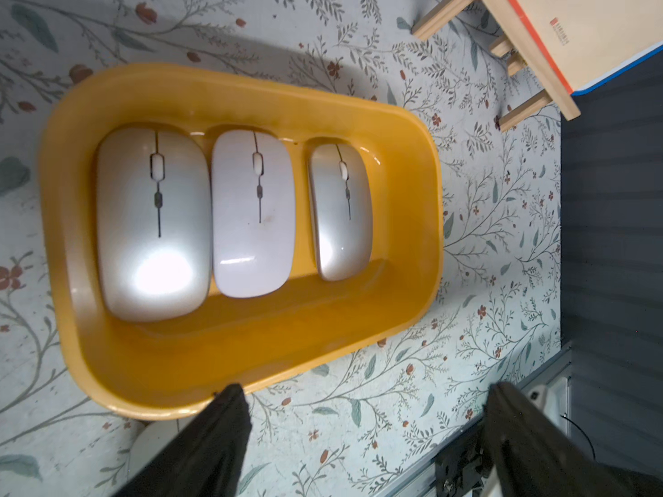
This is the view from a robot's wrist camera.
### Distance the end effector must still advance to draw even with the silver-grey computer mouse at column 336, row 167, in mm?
I'd say 177 mm.

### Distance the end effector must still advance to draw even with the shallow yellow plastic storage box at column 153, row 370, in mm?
I'd say 49 mm.

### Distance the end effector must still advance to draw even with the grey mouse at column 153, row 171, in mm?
I'd say 103 mm.

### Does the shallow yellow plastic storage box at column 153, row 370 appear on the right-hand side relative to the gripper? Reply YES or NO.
NO

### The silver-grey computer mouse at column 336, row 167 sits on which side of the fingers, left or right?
left

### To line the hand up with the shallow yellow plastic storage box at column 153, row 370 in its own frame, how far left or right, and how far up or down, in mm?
You'd move 112 mm to the left and 49 mm down.

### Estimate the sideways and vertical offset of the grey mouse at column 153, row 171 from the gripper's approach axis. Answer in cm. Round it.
The alignment correction needed for the grey mouse at column 153, row 171 in the tool frame is 12 cm to the left and 4 cm up.

